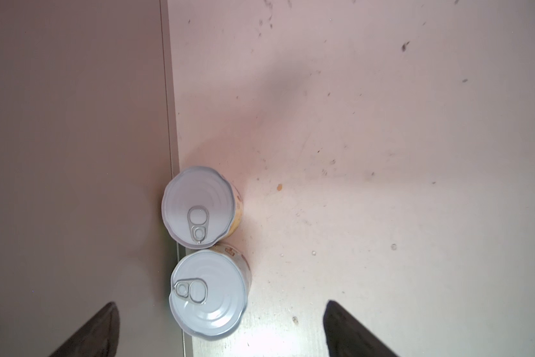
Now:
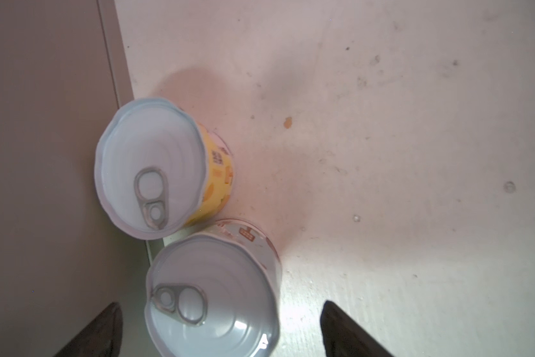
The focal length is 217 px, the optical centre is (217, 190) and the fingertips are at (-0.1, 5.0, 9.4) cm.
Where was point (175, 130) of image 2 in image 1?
[217, 187]
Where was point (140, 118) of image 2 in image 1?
[196, 175]
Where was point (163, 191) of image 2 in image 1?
[205, 221]
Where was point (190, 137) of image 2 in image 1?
[226, 193]
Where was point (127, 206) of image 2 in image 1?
[180, 226]
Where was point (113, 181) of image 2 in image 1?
[173, 210]
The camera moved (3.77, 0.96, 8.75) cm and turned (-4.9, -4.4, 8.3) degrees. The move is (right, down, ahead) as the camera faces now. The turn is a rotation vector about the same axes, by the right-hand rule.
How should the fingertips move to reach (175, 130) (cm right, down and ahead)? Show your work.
Same point in image 1: (217, 187)
Lens distortion: small
With the camera's turn undone = (217, 187) rotated by (4.9, 4.4, -8.3) degrees = (232, 167)
Parallax in x = 232 - 175 = 57 px
Pixels from centre = 232 - 217 = 15 px
Depth = (focal length × move right - pixels from centre × move ahead) / parallax = (217 × 3.77 - 15 × 8.75) / 57 = (818.09 - 131.25) / 57 = 686.84 / 57 = 12.0 cm
Right of the camera ≈ -2.4 cm
Down from the camera ≈ -3.1 cm
From the fingertips = (right, down, depth) - fingertips = (-2.4, -3.1, 12.0) - (-0.1, 5.0, 9.4) = (-2.3, -8.1, 2.6) cm
Would the fingertips close on that exact spot? no
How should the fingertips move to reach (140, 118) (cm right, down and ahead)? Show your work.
Same point in image 1: (196, 175)
Lens distortion: small
With the camera's turn undone = (196, 175) rotated by (4.9, 4.4, -8.3) degrees = (209, 158)
Parallax in x = 209 - 140 = 69 px
Pixels from centre = 209 - 217 = -8 px
Depth = (focal length × move right - pixels from centre × move ahead) / parallax = (217 × 3.77 - (-8) × 8.75) / 69 = (818.09 - (-70)) / 69 = 888.09 / 69 = 12.9 cm
Right of the camera ≈ -4.6 cm
Down from the camera ≈ -4.0 cm
From the fingertips = (right, down, depth) - fingertips = (-4.6, -4.0, 12.9) - (-0.1, 5.0, 9.4) = (-4.5, -9.0, 3.5) cm
Would the fingertips close on that exact spot? no
